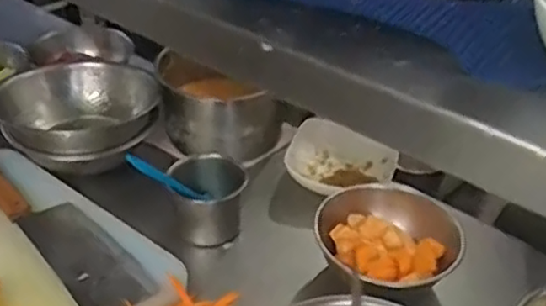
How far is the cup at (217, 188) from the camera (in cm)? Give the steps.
Endpoints: (206, 154), (206, 248)
Actual size ≈ 12.2 cm
Apparent size = 248 - 154 = 94 px
Focal length ≈ 660 px
Distance = focal length · actual size / apparent size = 660 · 12.2 / 94 = 85.7 cm
